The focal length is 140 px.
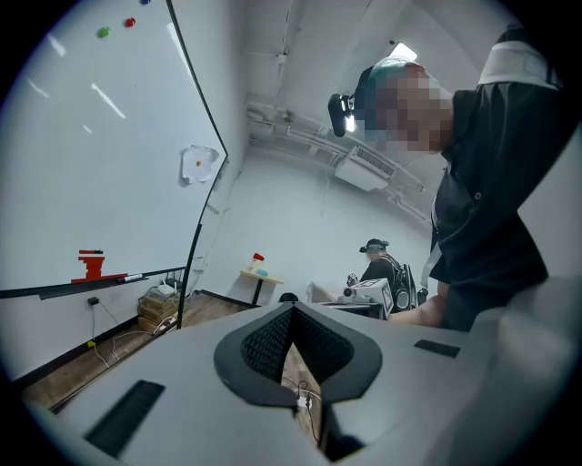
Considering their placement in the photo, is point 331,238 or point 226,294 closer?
point 226,294

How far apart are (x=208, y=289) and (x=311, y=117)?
3295 mm

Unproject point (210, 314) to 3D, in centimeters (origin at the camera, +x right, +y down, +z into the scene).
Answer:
(-113.0, 113.5, 158.2)

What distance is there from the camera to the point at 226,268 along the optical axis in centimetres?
218.8

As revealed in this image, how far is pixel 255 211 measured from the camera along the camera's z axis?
2398mm

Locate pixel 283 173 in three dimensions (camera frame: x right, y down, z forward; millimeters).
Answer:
(-170, -1188, 2594)

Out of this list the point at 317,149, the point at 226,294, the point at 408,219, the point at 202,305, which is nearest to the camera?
the point at 202,305

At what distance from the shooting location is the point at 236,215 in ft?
7.67

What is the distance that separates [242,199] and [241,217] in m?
0.35

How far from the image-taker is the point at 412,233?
2.93m

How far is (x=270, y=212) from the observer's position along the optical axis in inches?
96.14

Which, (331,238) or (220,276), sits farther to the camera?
(331,238)

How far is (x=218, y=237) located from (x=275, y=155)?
1.99 meters

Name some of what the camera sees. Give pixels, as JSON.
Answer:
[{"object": "whiteboard marker", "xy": [133, 277]}, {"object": "red block", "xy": [89, 265]}]

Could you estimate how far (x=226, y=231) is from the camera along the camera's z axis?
227.2cm

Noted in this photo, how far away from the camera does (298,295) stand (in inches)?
91.82

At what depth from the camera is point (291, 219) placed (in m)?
2.49

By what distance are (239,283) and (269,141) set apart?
9.113ft
